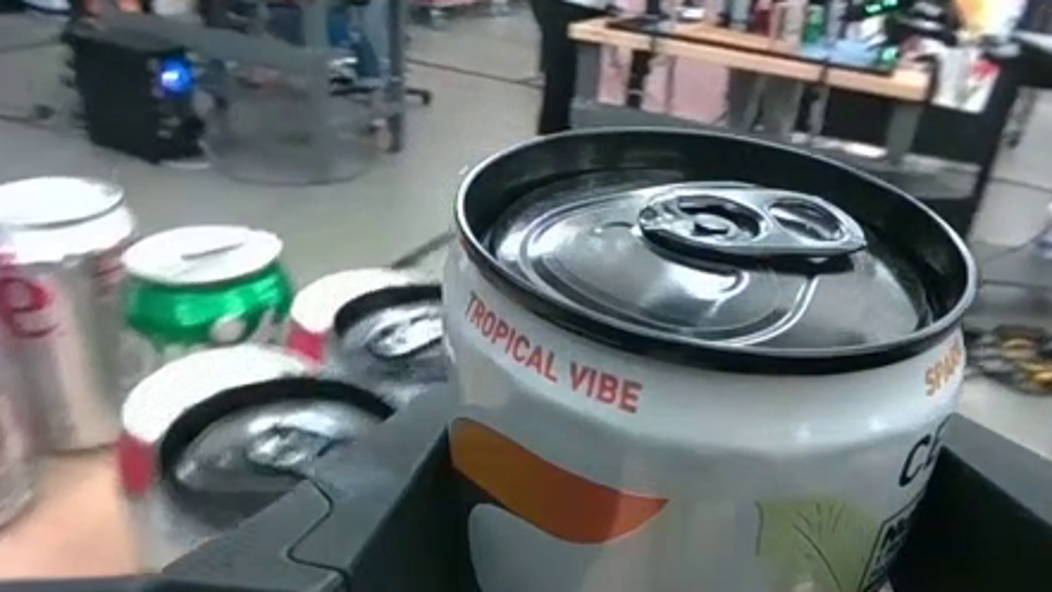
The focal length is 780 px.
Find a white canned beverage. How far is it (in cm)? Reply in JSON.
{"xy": [707, 290], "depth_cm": 7.5}
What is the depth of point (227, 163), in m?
3.210
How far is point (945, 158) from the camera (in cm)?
300.0
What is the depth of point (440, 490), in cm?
8.3
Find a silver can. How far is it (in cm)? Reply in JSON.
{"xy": [51, 223], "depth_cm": 32.6}
